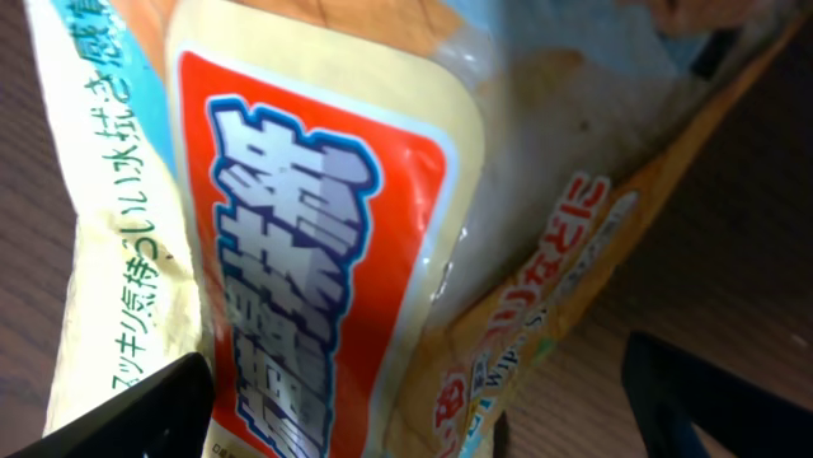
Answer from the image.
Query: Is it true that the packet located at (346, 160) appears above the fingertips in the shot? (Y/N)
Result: Y
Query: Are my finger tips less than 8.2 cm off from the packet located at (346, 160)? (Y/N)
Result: Y
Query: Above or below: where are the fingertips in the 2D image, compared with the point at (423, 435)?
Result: above
